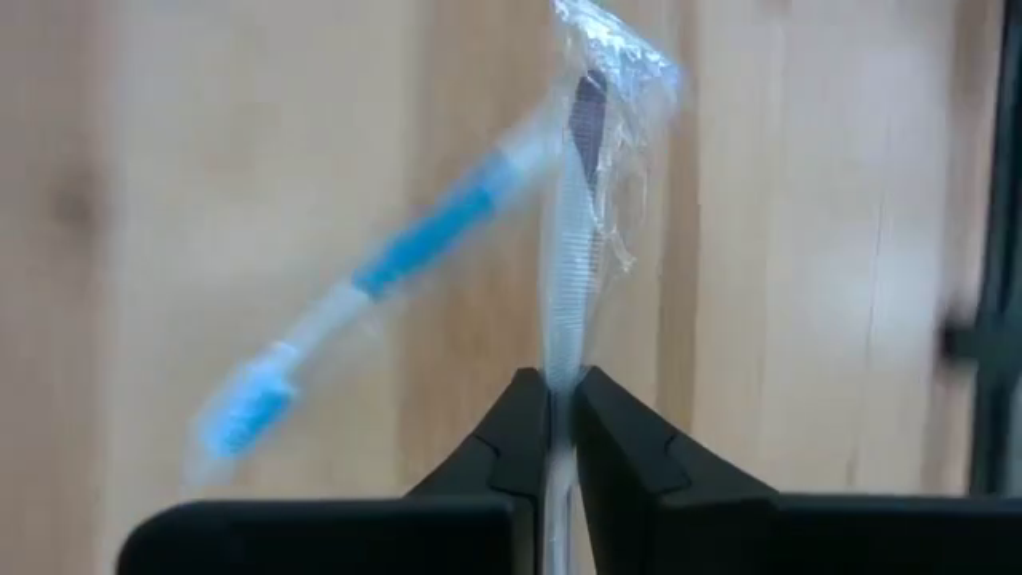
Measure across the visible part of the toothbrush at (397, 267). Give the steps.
True span ~ 15.9 cm
Edges: (192, 458), (558, 119)
Apparent span = sqrt((558 - 192)**2 + (458 - 119)**2) = 499 px
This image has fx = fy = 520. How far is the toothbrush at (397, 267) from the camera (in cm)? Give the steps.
Distance from the camera = focal length * true span / apparent span = 520 * 15.9 / 499 = 16.6 cm
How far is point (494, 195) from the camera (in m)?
0.170
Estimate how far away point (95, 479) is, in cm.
15.4
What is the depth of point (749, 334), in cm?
19.0
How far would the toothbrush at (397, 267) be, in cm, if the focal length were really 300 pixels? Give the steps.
Distance from the camera = focal length * true span / apparent span = 300 * 15.9 / 499 = 9.6 cm
